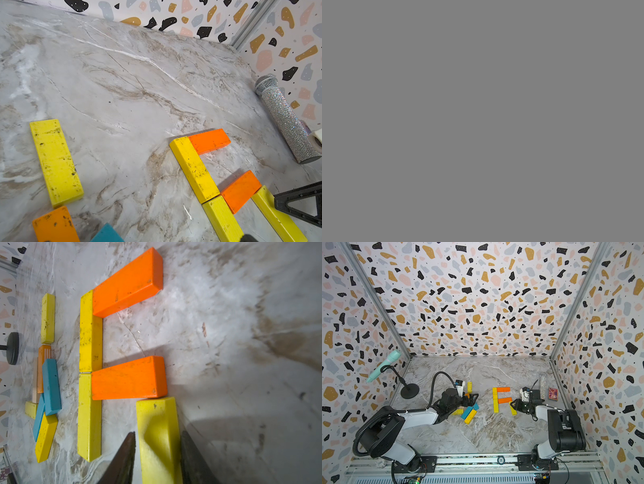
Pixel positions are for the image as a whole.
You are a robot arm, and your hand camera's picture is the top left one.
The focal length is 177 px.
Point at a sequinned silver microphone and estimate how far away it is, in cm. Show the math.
Location: (286, 121)
Edge pixels: (261, 77), (310, 162)
Size in pixels = √((310 − 261)² + (162 − 77)²) = 98 px
Physical size ≈ 21.7 cm
Depth = focal length × physical size / size in pixels = 177 × 21.7 / 98 = 39.2 cm
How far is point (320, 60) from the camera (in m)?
0.48
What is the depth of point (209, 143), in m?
0.28
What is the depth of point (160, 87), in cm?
33.4
